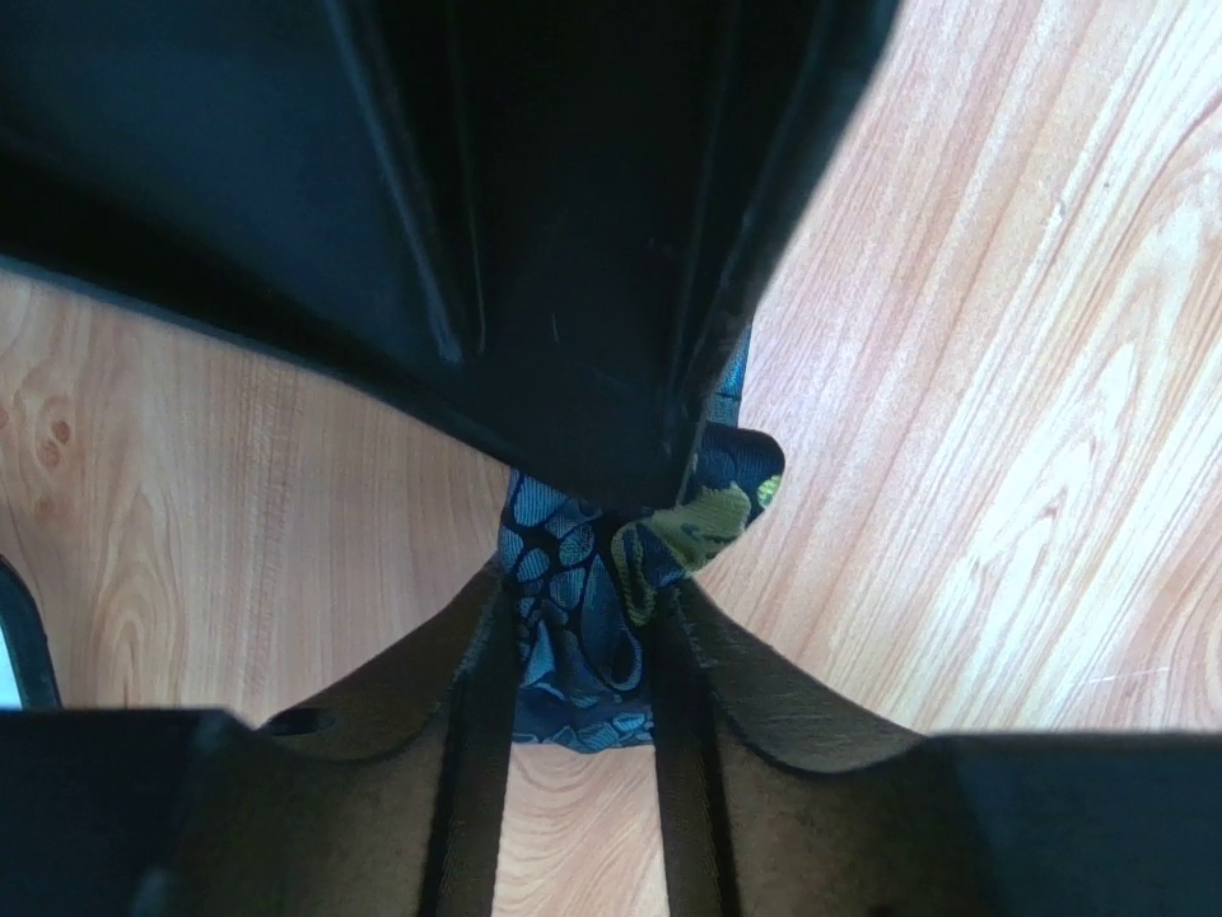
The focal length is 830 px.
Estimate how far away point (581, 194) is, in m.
0.06
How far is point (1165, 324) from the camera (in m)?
0.15
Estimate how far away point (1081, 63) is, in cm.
13.5
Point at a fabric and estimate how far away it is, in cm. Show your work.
Position in the image: (592, 562)
Edge pixels: (510, 481), (692, 572)
Size in pixels = √((692 − 510)² + (572 − 481)²) = 203 px
Actual size ≈ 3.5 cm
Distance from the camera = focal length × actual size ÷ size in pixels = 830 × 3.5 ÷ 203 = 14.3 cm
